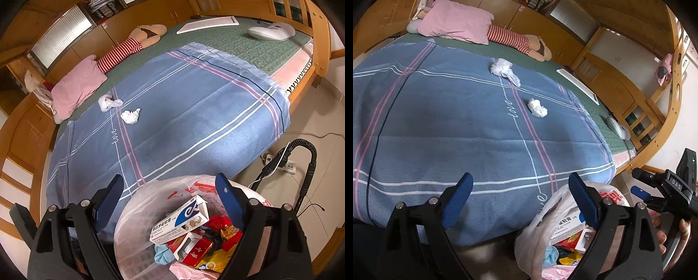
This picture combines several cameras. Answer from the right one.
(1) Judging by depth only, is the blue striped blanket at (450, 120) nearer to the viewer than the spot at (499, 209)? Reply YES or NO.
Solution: NO.
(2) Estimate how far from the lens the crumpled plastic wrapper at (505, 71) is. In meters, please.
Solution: 0.403
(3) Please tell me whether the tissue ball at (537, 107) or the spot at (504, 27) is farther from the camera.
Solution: spot at (504, 27)
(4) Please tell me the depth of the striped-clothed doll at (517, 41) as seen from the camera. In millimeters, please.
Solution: 887
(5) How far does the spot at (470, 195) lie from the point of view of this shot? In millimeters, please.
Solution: 163
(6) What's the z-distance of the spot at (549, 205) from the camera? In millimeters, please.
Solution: 203
